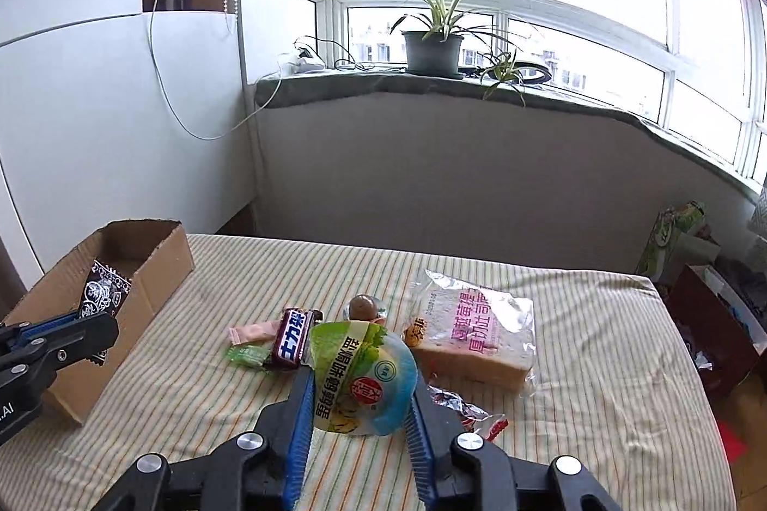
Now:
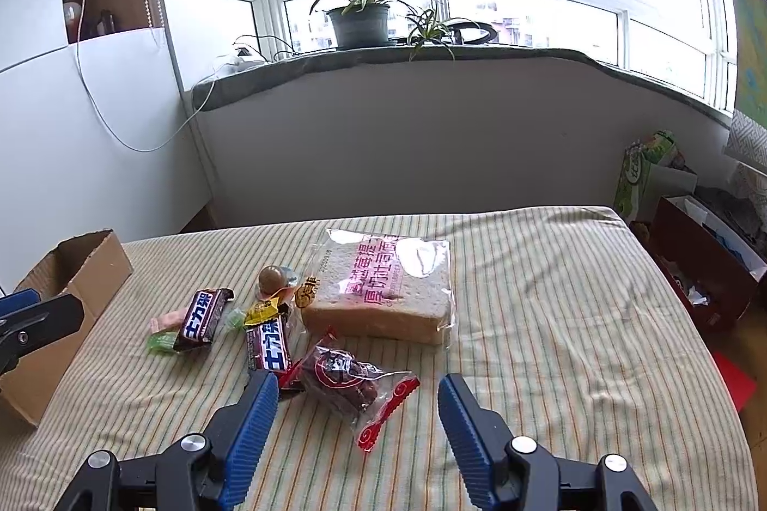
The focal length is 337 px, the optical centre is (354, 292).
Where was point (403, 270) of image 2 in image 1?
[498, 323]
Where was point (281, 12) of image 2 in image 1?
[343, 18]
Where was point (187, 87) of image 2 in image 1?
[251, 81]
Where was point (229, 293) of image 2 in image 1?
[318, 315]
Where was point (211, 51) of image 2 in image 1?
[275, 47]
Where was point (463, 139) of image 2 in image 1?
[515, 183]
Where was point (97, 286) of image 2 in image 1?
[160, 281]
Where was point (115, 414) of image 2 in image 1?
[193, 428]
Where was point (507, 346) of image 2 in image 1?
[568, 397]
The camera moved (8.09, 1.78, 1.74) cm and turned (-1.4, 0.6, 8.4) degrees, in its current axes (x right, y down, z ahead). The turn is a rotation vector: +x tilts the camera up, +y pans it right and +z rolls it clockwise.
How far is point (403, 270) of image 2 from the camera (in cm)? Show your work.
Same point in image 1: (498, 323)
Lens distortion: too large to triangulate
Depth by eye ≈ 23.7 cm
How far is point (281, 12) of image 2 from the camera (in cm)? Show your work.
Same point in image 1: (343, 18)
Lens distortion: too large to triangulate
Depth by eye ≈ 103.0 cm
